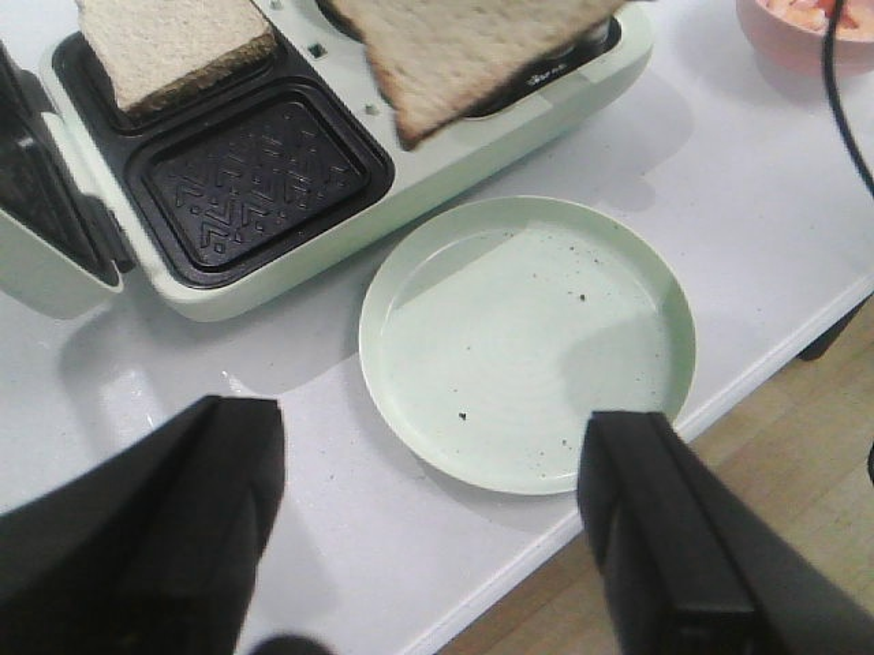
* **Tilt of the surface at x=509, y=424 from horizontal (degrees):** 2
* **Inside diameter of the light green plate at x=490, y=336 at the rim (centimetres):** 17
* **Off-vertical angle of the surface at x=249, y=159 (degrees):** 88
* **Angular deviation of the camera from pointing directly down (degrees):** 28
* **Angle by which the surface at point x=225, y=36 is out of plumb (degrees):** 69
